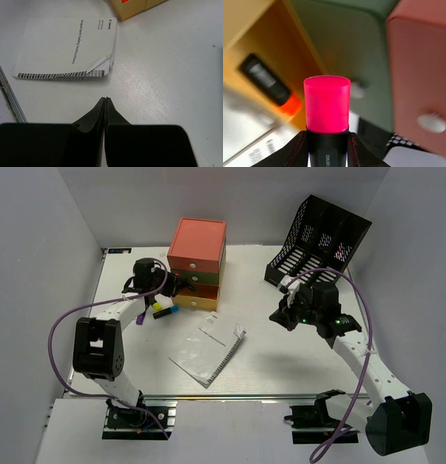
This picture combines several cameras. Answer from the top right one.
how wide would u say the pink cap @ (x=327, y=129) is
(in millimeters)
Approximately 25 millimeters.

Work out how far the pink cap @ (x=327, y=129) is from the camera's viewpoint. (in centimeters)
Approximately 12.1 centimeters.

